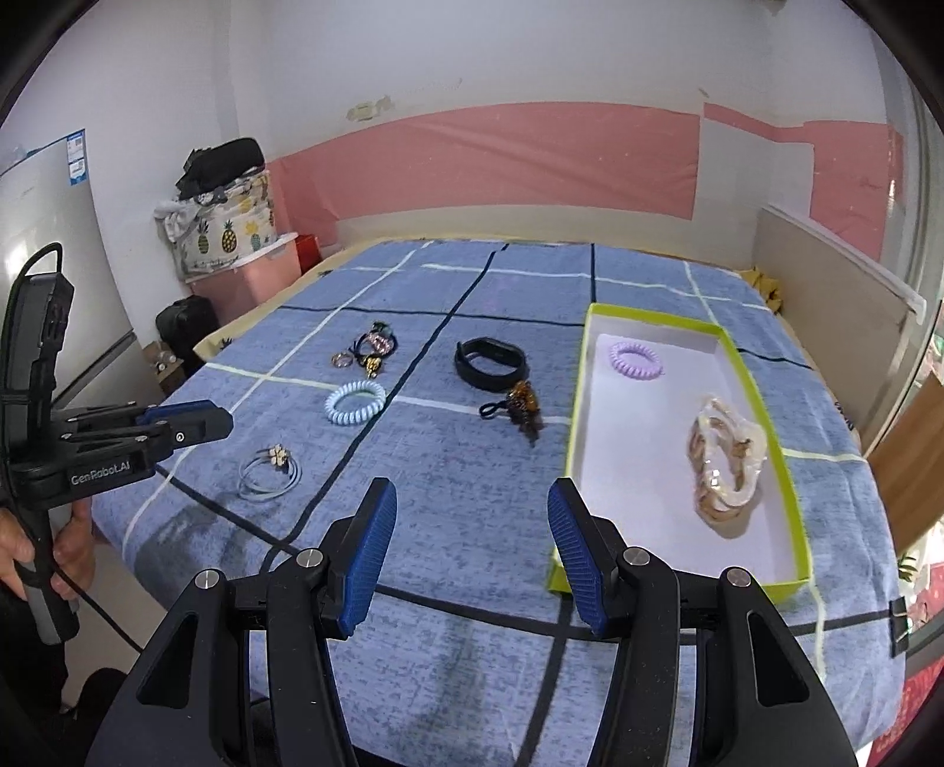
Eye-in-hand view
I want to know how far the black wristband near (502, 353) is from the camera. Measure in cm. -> Depth: 32.5 centimetres.
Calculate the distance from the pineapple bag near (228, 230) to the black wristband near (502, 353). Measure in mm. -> About 1404 millimetres.
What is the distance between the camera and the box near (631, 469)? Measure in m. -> Around 0.219 metres.
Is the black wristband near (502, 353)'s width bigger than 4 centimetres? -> yep
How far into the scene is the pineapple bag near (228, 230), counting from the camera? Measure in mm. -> 1099 millimetres from the camera.
